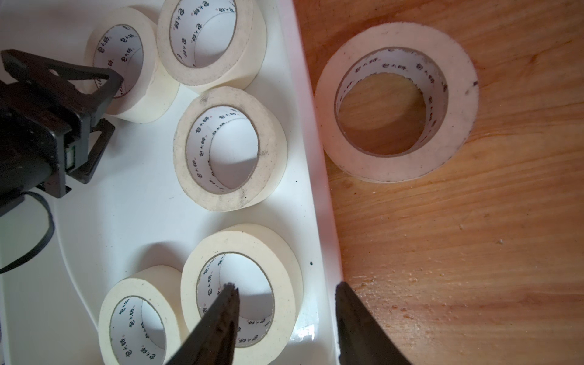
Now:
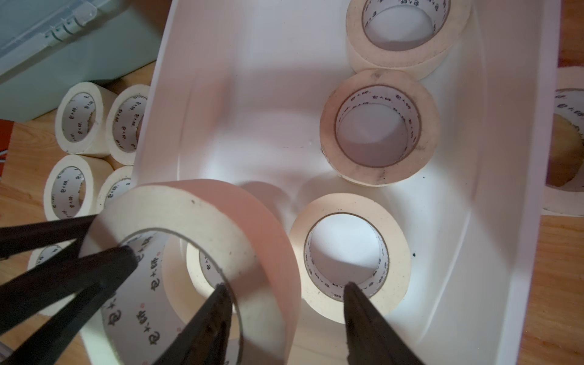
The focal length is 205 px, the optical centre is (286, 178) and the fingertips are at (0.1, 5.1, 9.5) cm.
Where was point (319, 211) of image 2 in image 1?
[199, 260]
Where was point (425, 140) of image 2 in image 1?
[265, 143]
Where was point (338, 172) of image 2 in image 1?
[207, 209]
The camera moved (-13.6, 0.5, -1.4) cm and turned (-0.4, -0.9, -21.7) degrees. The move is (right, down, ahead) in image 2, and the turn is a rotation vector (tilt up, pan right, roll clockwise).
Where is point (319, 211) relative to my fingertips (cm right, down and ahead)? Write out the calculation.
In image 1: (199, 260)
Lens distortion: small
Without the rotation = (199, 260) rotated by (0.4, 0.9, 21.7) degrees = (179, 221)
Disparity in x = 179 − 319 = -140 px
Pixels from centre = 179 − 286 = -107 px
Depth = (focal length × move right − pixels from centre × move ahead) / disparity = (205 × (-13.6) − (-107) × (-1.4)) / (-140) = (-2788 − 149.8) / (-140) = -2937.8 / (-140) = 21.0 cm
Right of the camera ≈ 3.4 cm
Down from the camera ≈ 3.1 cm
Offset = (right, down, depth) − fingertips = (3.4, 3.1, 21.0) − (0.1, 5.1, 9.5) = (3.3, -2.0, 11.5) cm
Between the fingers? no
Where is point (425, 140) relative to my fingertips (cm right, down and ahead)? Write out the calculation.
In image 1: (265, 143)
Lens distortion: small
Without the rotation = (265, 143) rotated by (0.4, 0.9, 21.7) degrees = (283, 137)
Disparity in x = 283 − 425 = -142 px
Pixels from centre = 283 − 286 = -3 px
Depth = (focal length × move right − pixels from centre × move ahead) / disparity = (205 × (-13.6) − (-3) × (-1.4)) / (-142) = (-2788 − 4.2) / (-142) = -2792.2 / (-142) = 19.7 cm
Right of the camera ≈ 13.5 cm
Down from the camera ≈ -3.4 cm
Offset = (right, down, depth) − fingertips = (13.5, -3.4, 19.7) − (0.1, 5.1, 9.5) = (13.4, -8.5, 10.2) cm
Between the fingers? no
